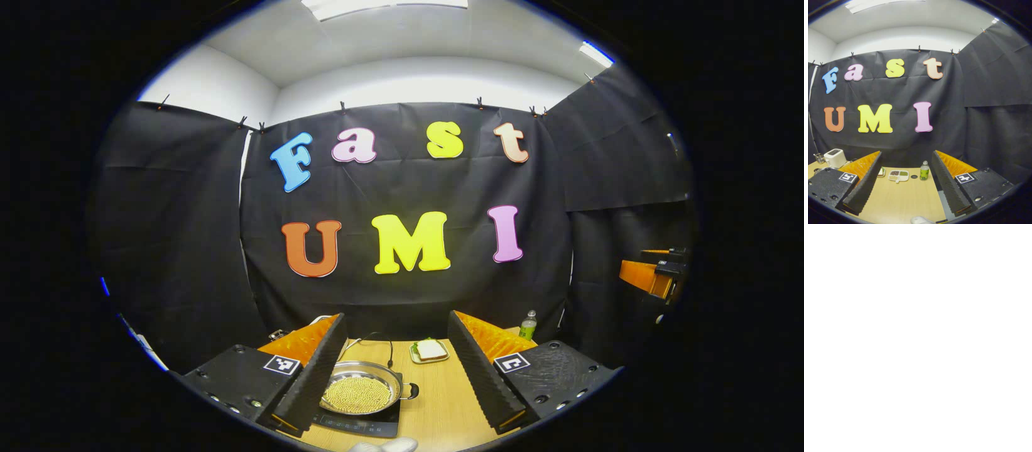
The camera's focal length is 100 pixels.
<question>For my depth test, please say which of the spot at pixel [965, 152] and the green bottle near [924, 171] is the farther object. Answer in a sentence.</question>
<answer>I'd go with the spot at pixel [965, 152].</answer>
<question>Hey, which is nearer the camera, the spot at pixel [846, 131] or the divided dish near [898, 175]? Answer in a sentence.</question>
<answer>The divided dish near [898, 175] is closer.</answer>
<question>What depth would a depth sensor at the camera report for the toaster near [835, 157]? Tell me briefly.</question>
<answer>Roughly 20.9 in.</answer>
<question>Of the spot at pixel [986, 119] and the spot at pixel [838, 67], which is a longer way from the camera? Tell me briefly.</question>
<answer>The spot at pixel [838, 67], by depth.</answer>
